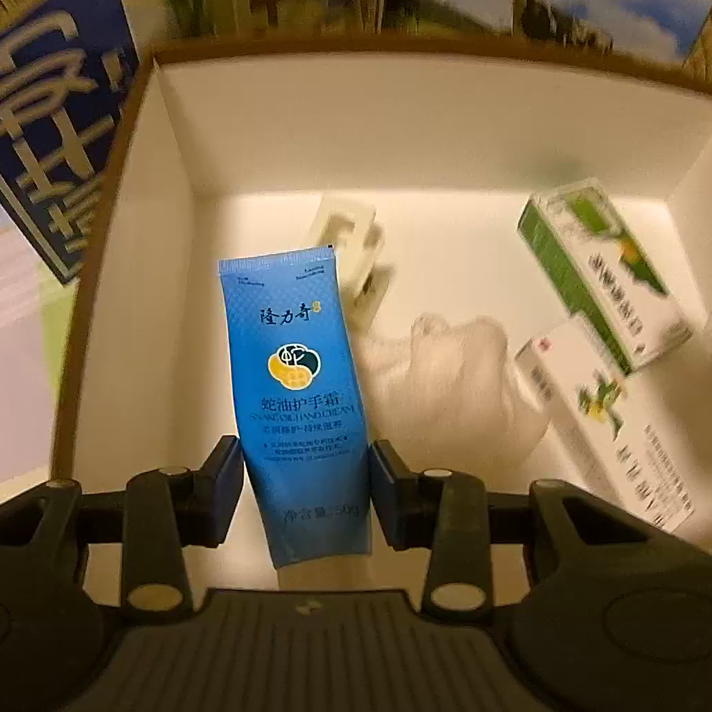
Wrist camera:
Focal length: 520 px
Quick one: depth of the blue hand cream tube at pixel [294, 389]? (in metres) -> 0.167 m
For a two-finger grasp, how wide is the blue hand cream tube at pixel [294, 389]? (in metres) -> 0.040 m
